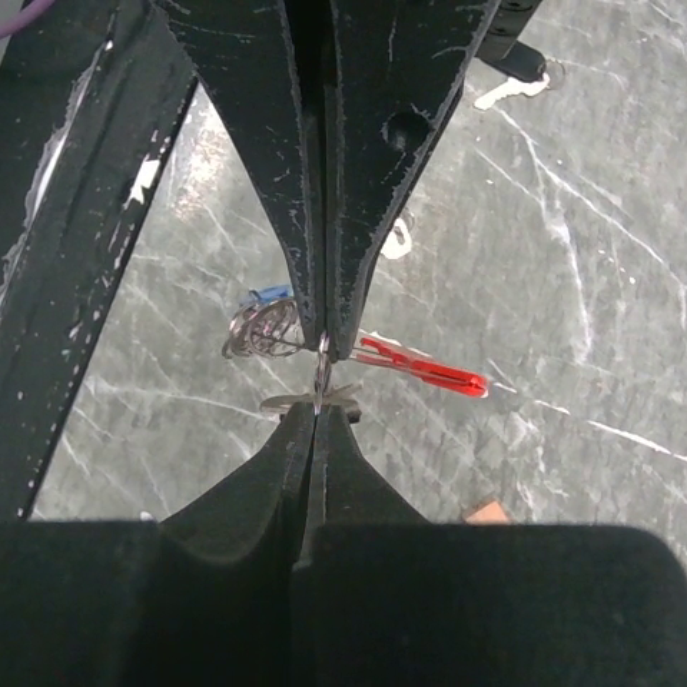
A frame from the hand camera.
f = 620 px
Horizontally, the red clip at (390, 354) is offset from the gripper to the right.
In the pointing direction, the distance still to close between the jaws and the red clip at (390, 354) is 18.3 cm.
